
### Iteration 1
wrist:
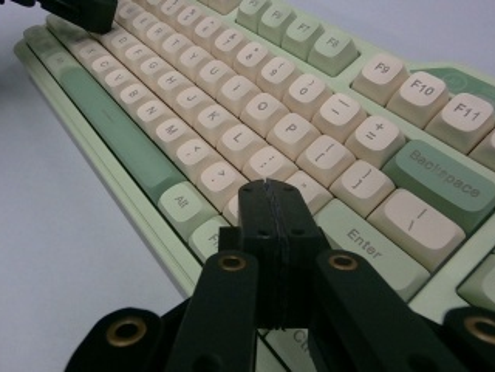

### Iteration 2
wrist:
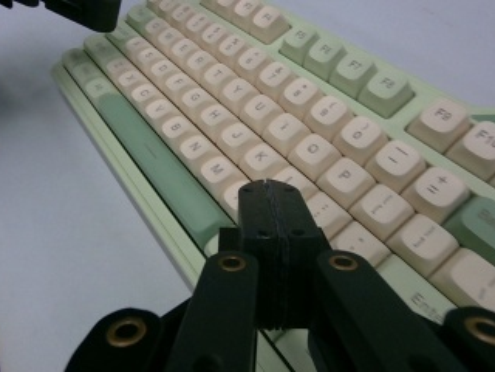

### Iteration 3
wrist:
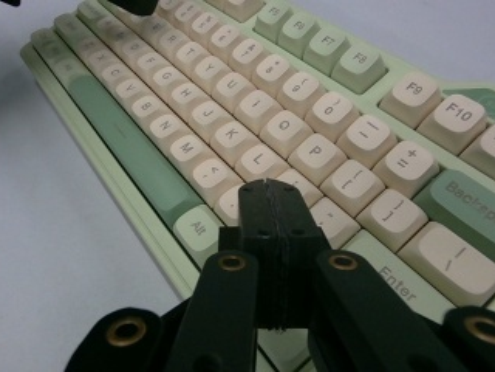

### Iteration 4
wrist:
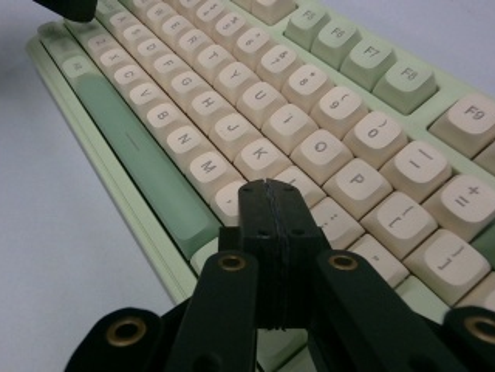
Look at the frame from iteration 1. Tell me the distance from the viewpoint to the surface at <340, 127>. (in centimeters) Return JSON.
{"answer_cm": 14.0}

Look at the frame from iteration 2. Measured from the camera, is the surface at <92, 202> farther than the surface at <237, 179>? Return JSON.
{"answer": true}

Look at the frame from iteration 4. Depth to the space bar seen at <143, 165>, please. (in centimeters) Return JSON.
{"answer_cm": 14.1}

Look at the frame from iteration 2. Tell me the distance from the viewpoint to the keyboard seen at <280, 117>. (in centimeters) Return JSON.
{"answer_cm": 16.3}

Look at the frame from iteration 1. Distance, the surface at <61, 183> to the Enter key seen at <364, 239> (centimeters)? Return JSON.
{"answer_cm": 16.7}

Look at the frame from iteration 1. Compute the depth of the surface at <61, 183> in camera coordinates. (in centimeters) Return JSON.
{"answer_cm": 19.1}

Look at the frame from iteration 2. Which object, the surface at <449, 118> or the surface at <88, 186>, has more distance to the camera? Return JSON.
{"answer": "surface at <88, 186>"}

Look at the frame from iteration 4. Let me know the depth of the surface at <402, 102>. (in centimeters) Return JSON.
{"answer_cm": 13.4}

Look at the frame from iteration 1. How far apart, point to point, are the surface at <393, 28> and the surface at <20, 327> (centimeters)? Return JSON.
{"answer_cm": 26.4}

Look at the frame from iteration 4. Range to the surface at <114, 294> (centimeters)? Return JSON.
{"answer_cm": 14.3}

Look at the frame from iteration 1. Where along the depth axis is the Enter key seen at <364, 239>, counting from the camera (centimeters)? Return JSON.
{"answer_cm": 11.8}

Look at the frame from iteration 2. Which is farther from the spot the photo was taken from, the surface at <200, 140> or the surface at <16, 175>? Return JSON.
{"answer": "surface at <16, 175>"}

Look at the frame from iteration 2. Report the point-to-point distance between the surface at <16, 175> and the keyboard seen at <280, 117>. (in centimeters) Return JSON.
{"answer_cm": 18.1}

